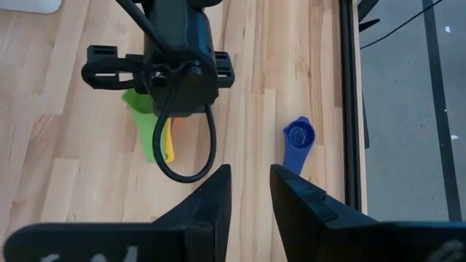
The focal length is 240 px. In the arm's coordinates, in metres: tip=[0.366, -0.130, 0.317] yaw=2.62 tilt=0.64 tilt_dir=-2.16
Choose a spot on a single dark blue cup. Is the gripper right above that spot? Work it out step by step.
Single dark blue cup: at (297, 138)
Where the gripper would land: (226, 193)
Offset right in the image ≈ 0.130 m
Offset up in the image ≈ 0.099 m
Image right, in the arm's axes = (cos(yaw), sin(yaw)) = (cos(2.62), sin(2.62)) = (-0.867, 0.498)
Image up, in the arm's axes = (-sin(yaw), cos(yaw)) = (-0.498, -0.867)
Move = offset right * image right + offset up * image up = 0.130 * (-0.867, 0.498) + 0.099 * (-0.498, -0.867) = (-0.162, -0.021) m
Target = tip + move = (0.366, -0.130) + (-0.162, -0.021) = (0.204, -0.151) m
Distance to move = sqrt((-0.162)^2 + (-0.021)^2) = 0.163 m
Lined up (within 0.02 m)? 0.163 >= 0.02, so no
